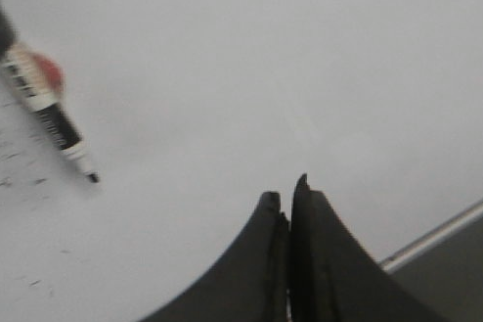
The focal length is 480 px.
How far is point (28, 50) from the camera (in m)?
0.277
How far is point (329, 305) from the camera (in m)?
0.070
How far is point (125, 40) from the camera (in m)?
0.311
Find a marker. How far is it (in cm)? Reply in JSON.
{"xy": [13, 56], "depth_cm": 26.7}
